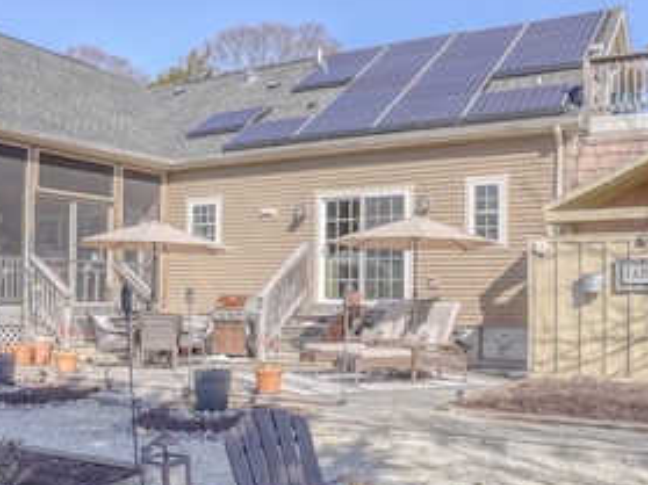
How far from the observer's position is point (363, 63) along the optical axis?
1669cm

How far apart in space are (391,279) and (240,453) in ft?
32.4

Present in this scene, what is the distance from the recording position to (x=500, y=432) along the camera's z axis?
22.2 feet

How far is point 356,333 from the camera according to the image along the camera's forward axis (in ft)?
41.1

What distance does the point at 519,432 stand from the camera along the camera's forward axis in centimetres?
677

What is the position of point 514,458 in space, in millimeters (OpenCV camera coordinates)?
(1644, 1863, 6065)

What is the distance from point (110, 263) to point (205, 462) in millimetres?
9438

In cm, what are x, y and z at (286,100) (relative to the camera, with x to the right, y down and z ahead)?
(-82, -315, 1669)

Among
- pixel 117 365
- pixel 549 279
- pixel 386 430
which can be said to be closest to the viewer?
pixel 386 430

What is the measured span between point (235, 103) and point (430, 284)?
7.67 metres

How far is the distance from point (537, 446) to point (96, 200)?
35.0 ft

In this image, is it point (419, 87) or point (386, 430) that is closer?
point (386, 430)

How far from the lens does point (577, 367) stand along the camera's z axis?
9.60 meters

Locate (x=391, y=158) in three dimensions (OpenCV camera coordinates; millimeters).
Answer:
(1231, -1489, 13304)

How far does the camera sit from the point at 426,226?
9993 millimetres

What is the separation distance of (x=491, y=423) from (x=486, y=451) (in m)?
0.96

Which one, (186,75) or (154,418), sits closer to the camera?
(154,418)

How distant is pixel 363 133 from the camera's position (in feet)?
43.5

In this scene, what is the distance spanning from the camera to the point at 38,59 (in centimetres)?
1712

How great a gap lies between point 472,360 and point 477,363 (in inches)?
4.0

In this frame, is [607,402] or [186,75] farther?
[186,75]

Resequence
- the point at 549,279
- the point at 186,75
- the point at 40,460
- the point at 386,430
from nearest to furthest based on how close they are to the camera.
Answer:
1. the point at 40,460
2. the point at 386,430
3. the point at 549,279
4. the point at 186,75

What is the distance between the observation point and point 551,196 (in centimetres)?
1166
